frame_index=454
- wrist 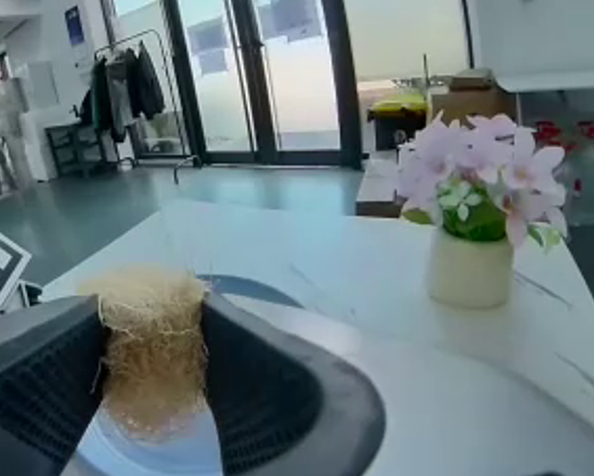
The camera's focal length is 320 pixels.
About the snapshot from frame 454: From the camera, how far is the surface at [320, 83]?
2.53 m.
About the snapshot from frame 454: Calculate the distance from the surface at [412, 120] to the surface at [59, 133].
3.81 m.
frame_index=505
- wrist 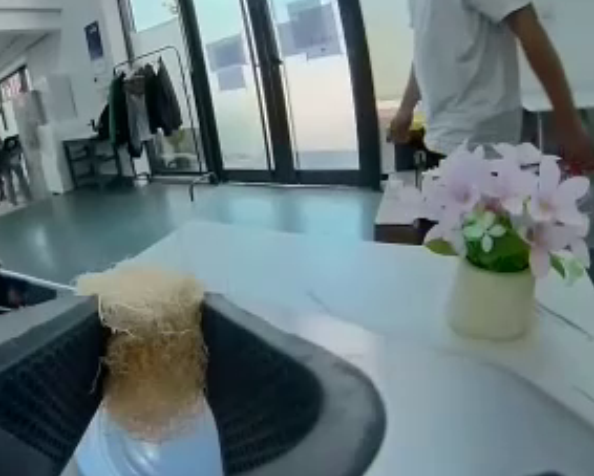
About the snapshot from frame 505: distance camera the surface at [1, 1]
1.82 m.
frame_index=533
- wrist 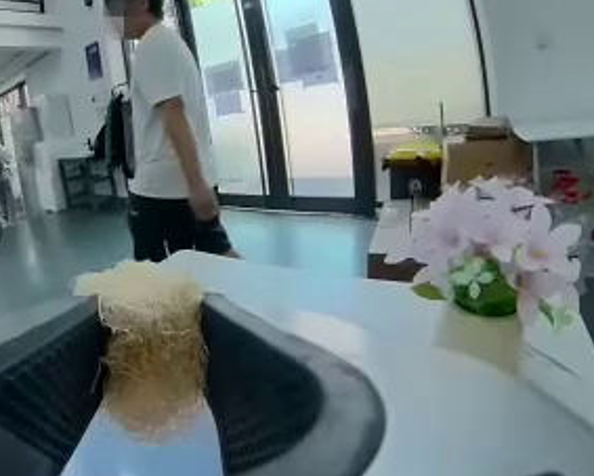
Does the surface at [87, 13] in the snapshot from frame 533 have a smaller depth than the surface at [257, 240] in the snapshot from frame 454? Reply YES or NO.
NO.
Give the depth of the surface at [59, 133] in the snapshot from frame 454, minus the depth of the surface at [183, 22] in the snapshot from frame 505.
0.50 m.
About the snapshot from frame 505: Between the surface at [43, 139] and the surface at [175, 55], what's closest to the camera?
The surface at [175, 55].
